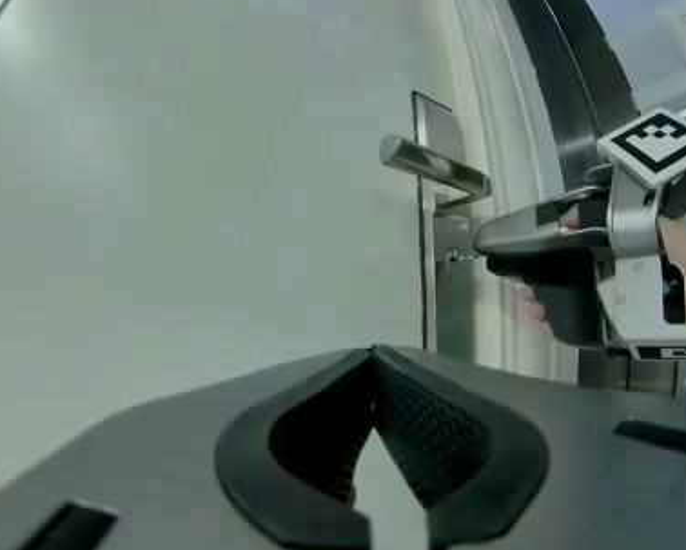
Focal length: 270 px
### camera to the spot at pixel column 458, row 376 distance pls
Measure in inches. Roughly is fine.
approximately 3 in

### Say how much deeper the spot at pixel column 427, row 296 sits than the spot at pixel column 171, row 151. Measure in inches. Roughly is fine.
approximately 4 in

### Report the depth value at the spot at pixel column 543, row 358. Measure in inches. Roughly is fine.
approximately 12 in

